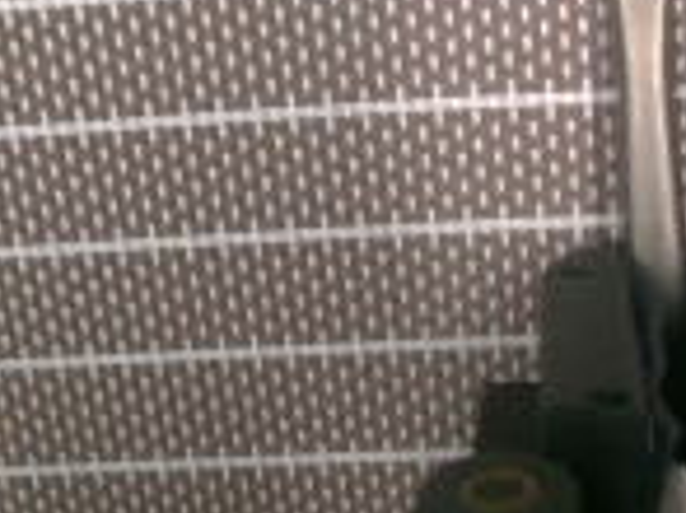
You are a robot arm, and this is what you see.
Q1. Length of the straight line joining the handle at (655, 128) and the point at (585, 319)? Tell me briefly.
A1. Going straight from the handle at (655, 128) to the point at (585, 319) covers 2.8 centimeters.

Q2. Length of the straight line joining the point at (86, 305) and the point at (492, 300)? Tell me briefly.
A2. Going straight from the point at (86, 305) to the point at (492, 300) covers 4.5 centimeters.

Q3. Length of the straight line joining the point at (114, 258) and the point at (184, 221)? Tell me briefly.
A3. Going straight from the point at (114, 258) to the point at (184, 221) covers 0.9 centimeters.

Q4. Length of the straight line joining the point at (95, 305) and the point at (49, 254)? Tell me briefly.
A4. Going straight from the point at (95, 305) to the point at (49, 254) covers 0.7 centimeters.

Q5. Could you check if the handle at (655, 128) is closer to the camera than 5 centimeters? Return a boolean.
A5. False

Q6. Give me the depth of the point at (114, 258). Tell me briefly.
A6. The camera is separated from the point at (114, 258) by 11.9 centimeters.

